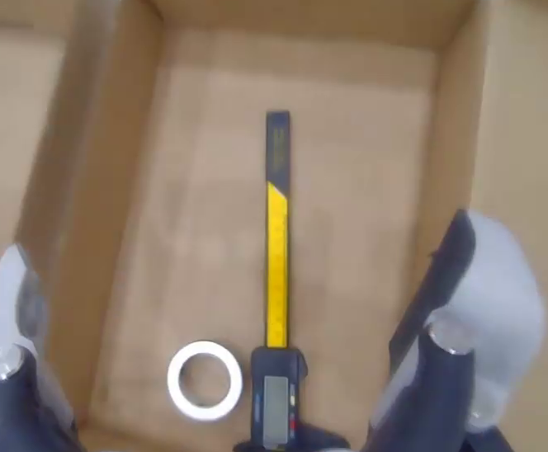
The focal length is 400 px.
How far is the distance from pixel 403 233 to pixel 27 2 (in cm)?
32.6

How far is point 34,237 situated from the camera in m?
0.23

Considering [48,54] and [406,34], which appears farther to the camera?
[48,54]

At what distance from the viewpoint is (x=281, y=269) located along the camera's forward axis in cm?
26.4

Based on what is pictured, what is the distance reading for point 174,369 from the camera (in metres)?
0.25

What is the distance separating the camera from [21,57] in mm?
306

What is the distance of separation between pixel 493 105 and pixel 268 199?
0.14 metres

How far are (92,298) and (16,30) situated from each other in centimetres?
24.1

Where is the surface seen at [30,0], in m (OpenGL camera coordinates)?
(-0.185, 0.172, -0.279)

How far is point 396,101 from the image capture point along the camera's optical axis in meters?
0.28

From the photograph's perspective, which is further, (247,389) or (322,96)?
(322,96)

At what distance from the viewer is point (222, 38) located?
0.29 meters

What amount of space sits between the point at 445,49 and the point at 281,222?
0.534ft

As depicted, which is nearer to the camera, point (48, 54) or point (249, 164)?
point (249, 164)

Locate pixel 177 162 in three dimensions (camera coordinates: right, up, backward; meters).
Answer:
(-0.073, 0.046, -0.286)

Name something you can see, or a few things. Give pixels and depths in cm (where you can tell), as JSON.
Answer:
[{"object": "ring", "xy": [205, 383]}, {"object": "caliper", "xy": [277, 269], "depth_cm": 26.5}]

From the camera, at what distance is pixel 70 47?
9.39 inches

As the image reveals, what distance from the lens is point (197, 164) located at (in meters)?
0.28
